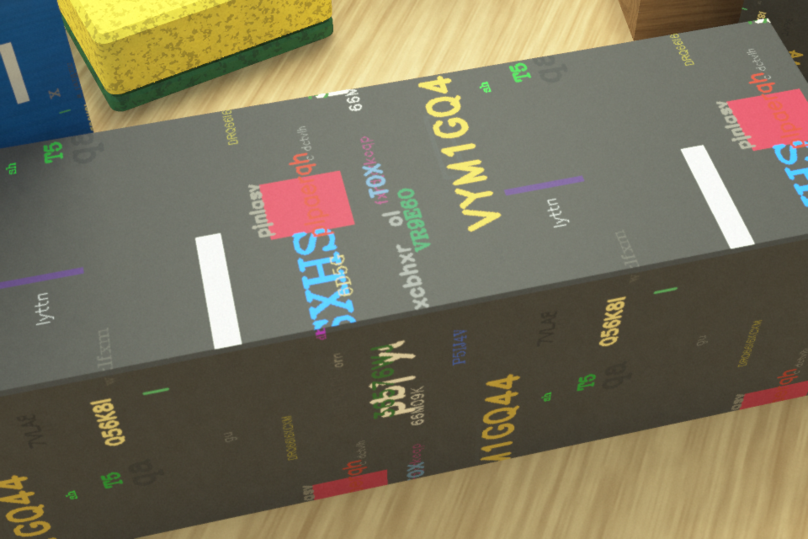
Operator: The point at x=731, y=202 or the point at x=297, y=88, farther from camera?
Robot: the point at x=297, y=88
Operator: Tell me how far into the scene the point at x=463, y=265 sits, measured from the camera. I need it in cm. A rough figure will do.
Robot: 26 cm
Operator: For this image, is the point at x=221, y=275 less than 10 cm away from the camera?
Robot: no
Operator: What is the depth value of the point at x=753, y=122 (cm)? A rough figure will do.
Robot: 29 cm
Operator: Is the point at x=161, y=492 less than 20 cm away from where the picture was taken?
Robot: no
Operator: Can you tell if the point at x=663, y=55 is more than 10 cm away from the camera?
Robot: yes
